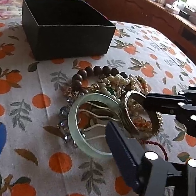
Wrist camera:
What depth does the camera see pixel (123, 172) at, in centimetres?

~8.4 cm

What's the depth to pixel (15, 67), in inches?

~7.6 in

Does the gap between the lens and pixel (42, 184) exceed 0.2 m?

No

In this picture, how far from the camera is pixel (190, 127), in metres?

~0.143 m

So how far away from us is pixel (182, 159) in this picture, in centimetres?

~18.6 cm

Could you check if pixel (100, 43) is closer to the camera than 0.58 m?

Yes

